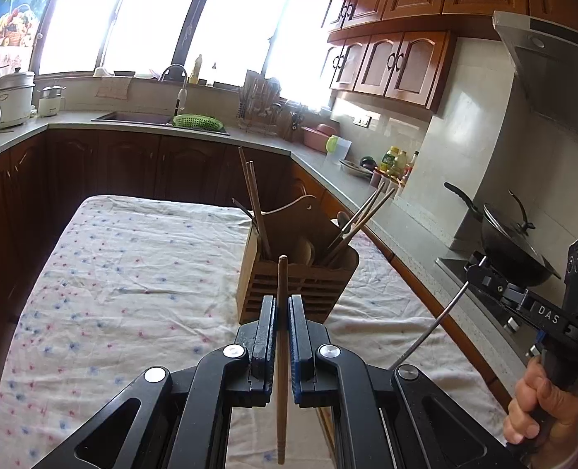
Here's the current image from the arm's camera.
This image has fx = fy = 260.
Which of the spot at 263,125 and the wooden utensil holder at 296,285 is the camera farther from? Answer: The spot at 263,125
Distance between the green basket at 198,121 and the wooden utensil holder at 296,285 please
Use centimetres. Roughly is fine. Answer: 122 cm
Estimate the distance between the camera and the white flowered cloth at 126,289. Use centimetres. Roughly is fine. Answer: 32 cm
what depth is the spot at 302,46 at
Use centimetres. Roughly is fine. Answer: 167 cm
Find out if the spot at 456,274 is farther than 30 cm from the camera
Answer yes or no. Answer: Yes
